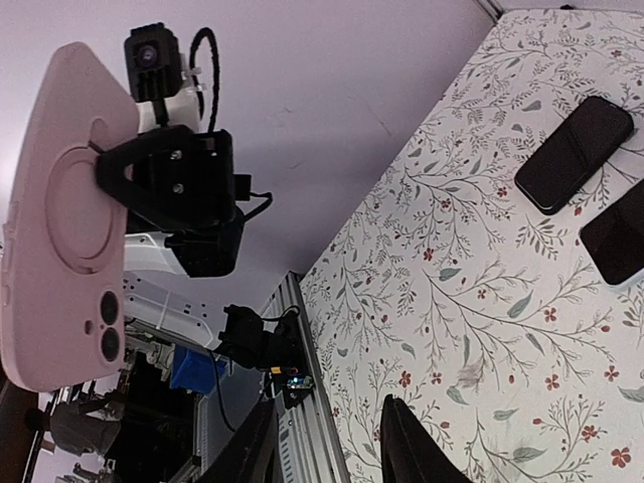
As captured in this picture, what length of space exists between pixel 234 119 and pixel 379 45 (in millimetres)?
304

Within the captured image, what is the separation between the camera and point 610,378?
7.46 inches

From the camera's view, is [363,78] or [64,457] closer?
[363,78]

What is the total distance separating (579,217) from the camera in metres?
0.27

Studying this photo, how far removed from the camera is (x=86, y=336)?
0.12 metres

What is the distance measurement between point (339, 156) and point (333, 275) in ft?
0.77

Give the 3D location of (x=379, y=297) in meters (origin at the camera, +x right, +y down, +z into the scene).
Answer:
(0.079, 0.081, 0.482)

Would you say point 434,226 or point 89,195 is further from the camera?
point 434,226

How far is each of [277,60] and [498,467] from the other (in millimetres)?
653

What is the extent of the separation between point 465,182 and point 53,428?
130.23 inches

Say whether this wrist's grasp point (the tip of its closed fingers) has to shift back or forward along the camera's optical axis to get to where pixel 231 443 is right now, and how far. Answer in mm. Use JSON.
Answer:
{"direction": "back", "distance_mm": 24}

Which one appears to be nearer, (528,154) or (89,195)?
(89,195)

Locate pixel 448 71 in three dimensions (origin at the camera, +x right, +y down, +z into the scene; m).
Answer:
(0.253, -0.344, 0.612)

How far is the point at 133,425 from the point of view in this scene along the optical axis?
2698 mm

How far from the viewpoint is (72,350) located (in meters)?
0.11

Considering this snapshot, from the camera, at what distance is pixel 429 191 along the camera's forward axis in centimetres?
49.1

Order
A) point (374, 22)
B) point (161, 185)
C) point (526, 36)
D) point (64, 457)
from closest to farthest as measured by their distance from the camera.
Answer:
point (161, 185) < point (526, 36) < point (374, 22) < point (64, 457)

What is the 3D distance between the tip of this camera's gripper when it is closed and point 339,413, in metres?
0.39

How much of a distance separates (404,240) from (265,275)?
0.38m

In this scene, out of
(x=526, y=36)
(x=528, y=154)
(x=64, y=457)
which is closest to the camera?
(x=528, y=154)

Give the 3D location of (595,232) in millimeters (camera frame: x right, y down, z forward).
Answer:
(243, -7, 242)

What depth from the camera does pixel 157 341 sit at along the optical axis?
1.29 meters

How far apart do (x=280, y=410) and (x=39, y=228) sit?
0.54m

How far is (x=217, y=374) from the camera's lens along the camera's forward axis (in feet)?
2.68

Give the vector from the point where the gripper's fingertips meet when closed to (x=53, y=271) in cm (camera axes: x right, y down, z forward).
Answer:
(-10.4, -4.1, 0.9)

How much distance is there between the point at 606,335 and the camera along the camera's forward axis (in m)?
0.21

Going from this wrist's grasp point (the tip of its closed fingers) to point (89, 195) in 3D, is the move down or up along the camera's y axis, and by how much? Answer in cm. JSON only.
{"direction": "up", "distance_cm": 7.2}
